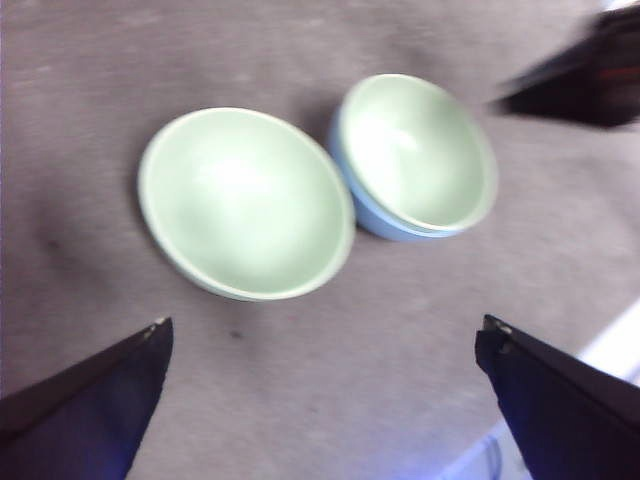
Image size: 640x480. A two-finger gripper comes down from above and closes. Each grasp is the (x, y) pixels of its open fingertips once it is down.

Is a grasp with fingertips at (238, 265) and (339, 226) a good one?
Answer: No

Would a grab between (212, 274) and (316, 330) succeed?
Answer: No

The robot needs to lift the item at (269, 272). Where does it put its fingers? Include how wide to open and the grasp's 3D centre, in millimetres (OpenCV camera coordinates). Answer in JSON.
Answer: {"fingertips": [[246, 217], [339, 271]], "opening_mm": 79, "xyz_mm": [-24, 3, 329]}

